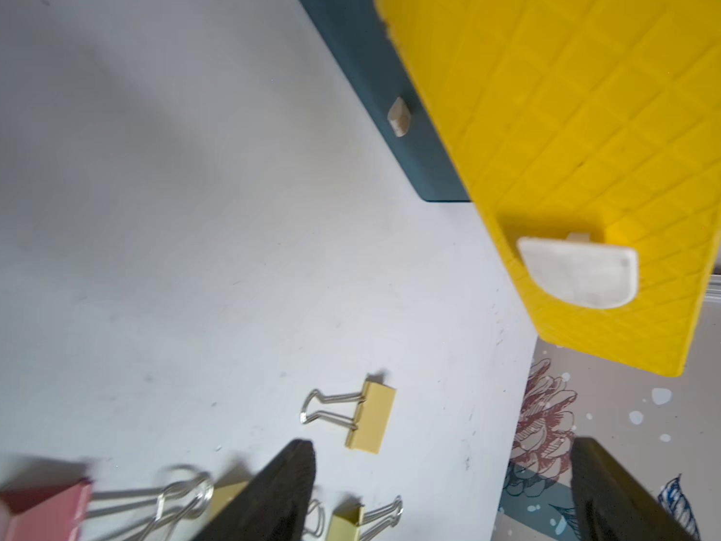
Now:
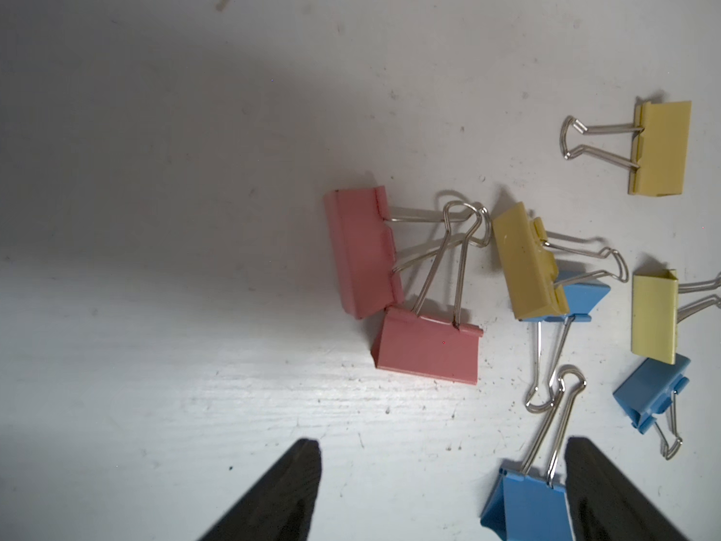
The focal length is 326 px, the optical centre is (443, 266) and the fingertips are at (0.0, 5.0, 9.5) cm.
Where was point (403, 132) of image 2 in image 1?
[145, 413]
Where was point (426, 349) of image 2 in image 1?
out of view
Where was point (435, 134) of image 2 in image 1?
[182, 411]
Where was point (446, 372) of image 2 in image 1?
out of view
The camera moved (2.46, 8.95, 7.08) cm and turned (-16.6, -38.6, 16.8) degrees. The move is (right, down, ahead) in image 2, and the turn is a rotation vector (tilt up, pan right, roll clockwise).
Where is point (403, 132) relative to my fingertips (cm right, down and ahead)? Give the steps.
In image 1: (145, 413)
Lens distortion: small, but non-square pixels can throw off triangulation
Depth ≈ 15.4 cm
Right of the camera ≈ -1.9 cm
Down from the camera ≈ -5.9 cm
Offset = (right, down, depth) - fingertips = (-1.9, -5.9, 15.4) - (0.0, 5.0, 9.5) = (-1.9, -10.9, 5.9) cm
Between the fingers? no
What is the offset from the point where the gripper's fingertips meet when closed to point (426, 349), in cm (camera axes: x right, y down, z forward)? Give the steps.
In image 1: out of view, so can't triangulate
Depth ≈ 15.3 cm
Right of the camera ≈ -0.8 cm
Down from the camera ≈ 3.7 cm
Offset = (right, down, depth) - fingertips = (-0.8, 3.7, 15.3) - (0.0, 5.0, 9.5) = (-0.8, -1.3, 5.8) cm
Between the fingers? no
